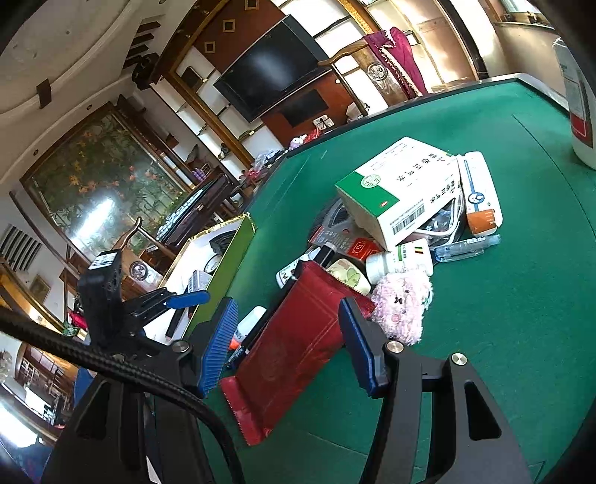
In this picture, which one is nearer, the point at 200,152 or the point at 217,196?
the point at 217,196

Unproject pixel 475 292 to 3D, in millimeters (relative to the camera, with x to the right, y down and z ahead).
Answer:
(150, 38, 134)

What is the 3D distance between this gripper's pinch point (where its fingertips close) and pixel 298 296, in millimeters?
51

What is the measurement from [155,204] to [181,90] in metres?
1.566

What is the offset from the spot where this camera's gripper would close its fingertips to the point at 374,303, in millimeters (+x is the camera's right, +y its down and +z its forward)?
(61, 6, 22)

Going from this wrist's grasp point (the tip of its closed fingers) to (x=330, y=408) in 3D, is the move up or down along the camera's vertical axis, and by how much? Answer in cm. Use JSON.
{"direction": "down", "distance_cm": 9.7}

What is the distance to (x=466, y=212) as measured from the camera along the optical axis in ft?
0.526

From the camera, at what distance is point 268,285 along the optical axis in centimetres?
32.0

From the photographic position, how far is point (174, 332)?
381 millimetres

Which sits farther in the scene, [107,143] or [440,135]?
[107,143]

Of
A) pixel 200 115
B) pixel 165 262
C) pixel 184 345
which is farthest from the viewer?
pixel 200 115

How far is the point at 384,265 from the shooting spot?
6.99 inches

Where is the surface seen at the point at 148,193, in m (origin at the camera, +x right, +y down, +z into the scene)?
(-1.856, -0.685, 2.605)

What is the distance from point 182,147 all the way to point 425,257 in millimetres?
3651

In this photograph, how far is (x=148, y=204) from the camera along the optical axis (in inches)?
102.17

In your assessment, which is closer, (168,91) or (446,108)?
(446,108)

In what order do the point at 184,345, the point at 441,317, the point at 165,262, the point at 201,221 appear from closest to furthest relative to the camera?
the point at 184,345
the point at 441,317
the point at 201,221
the point at 165,262

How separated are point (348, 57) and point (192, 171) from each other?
8.427 ft

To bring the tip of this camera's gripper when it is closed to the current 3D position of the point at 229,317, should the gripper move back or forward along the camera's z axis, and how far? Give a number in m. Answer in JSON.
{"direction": "back", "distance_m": 0.027}

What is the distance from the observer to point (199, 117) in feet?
8.236

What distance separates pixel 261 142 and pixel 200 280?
2611 millimetres

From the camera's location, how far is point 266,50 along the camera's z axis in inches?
61.04

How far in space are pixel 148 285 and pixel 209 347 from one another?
1.144 meters

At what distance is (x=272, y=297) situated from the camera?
0.297 m

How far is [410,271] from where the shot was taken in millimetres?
156

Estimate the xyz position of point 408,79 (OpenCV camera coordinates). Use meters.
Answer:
(0.586, -0.799, 0.768)

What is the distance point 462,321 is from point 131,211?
315.1 centimetres
